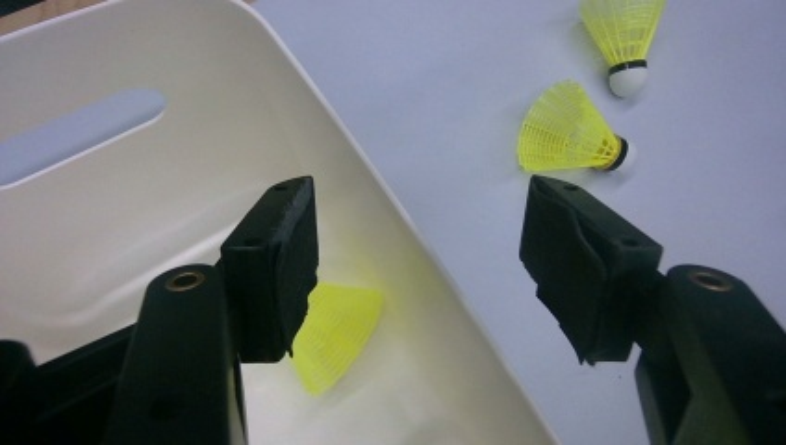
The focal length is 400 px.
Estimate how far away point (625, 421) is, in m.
0.26
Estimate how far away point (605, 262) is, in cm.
7.8
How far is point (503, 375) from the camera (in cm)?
11.9
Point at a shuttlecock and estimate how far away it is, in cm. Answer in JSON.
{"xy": [568, 139], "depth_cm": 27.4}
